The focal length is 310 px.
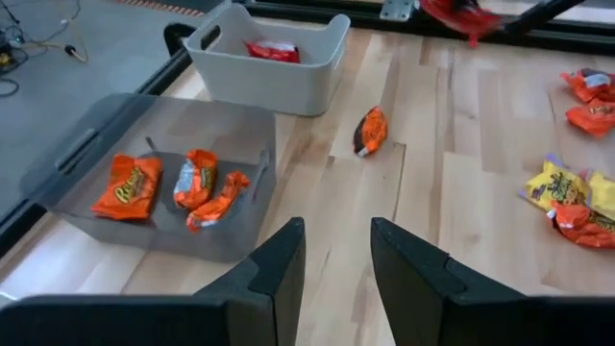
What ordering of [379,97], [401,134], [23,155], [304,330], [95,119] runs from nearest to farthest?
1. [304,330]
2. [95,119]
3. [401,134]
4. [379,97]
5. [23,155]

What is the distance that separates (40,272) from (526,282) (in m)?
0.443

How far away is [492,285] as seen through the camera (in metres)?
0.061

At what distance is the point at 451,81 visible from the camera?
0.460m

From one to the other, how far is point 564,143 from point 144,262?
487 millimetres

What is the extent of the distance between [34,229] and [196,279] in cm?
19.1

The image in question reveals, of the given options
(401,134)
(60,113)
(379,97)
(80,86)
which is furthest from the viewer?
(80,86)

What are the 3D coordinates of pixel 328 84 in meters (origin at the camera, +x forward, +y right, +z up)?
(0.384, 0.022, 0.113)

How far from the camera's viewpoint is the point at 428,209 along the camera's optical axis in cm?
32.1

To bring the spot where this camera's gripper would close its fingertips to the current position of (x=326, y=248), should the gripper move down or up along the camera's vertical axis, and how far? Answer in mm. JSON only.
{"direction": "down", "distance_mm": 50}

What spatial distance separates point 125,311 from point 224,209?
0.892 feet

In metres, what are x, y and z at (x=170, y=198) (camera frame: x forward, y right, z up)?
(0.336, -0.151, -0.024)

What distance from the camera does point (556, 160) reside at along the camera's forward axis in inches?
13.98

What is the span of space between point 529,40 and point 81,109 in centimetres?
220.6

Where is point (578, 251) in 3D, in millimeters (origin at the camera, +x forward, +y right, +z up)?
(286, 250, -70)

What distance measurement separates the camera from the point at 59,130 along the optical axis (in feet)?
5.712

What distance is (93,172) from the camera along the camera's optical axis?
1.059ft

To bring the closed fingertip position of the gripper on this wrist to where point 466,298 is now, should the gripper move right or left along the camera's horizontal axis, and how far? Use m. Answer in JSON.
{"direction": "right", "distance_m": 0.018}

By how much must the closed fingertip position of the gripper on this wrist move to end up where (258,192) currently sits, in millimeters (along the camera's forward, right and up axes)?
(170, -56, 4)

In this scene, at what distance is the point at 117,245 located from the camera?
1.001 feet

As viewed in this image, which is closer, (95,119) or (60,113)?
(95,119)

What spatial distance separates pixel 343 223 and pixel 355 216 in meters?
0.014

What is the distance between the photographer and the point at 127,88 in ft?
6.422

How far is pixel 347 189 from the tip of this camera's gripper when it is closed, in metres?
0.232

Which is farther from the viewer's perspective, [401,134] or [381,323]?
[401,134]

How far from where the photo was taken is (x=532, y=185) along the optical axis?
0.325m

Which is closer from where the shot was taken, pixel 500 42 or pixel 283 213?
pixel 283 213
